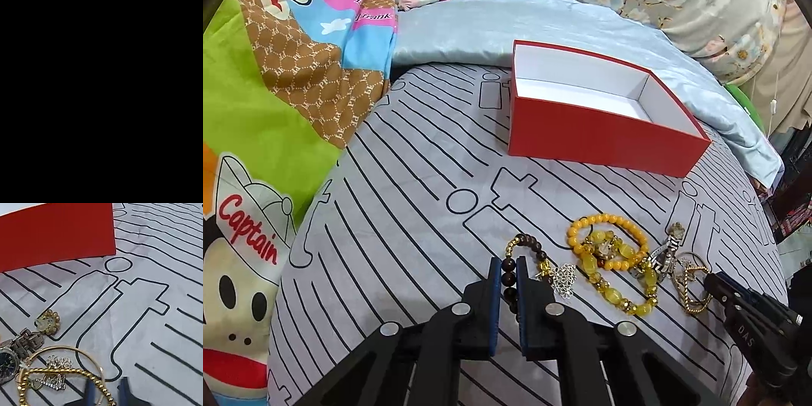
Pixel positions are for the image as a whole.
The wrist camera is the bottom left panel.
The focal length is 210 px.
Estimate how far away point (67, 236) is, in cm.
17.5
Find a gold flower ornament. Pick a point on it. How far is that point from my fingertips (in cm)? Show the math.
Where the fingertips would meet: at (109, 392), depth ~ 12.9 cm
Gold flower ornament: at (48, 321), depth ~ 15.4 cm
Forward = object depth - fingertip depth = 15.4 - 12.9 = 2.5 cm
Right of the fingertips ~ -4.6 cm
Down from the fingertips ~ -4.7 cm
Distance = sqrt(forward**2 + right**2 + down**2) = sqrt(2.5**2 + (-4.6)**2 + (-4.7)**2) = 7.0 cm
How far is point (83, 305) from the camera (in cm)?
16.5
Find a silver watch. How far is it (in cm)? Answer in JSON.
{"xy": [3, 364], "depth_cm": 13.4}
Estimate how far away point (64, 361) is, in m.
0.142
